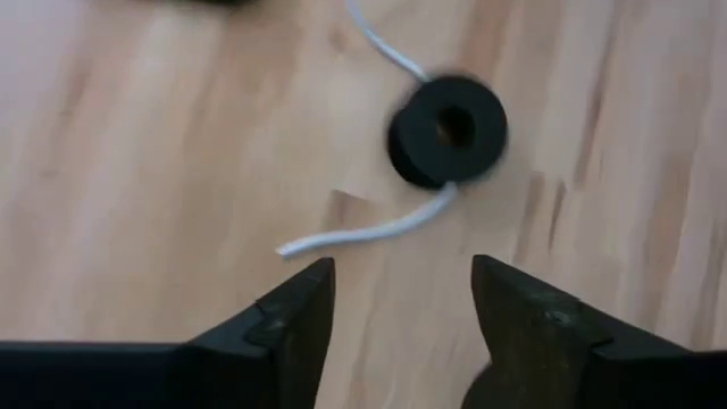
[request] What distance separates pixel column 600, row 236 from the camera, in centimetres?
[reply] 26.6cm.
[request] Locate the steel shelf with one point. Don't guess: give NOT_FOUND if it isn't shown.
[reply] NOT_FOUND
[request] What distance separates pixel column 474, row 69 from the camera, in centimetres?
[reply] 25.5cm.
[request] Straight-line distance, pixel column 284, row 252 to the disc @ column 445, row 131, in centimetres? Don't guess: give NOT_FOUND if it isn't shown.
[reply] 12.1cm.
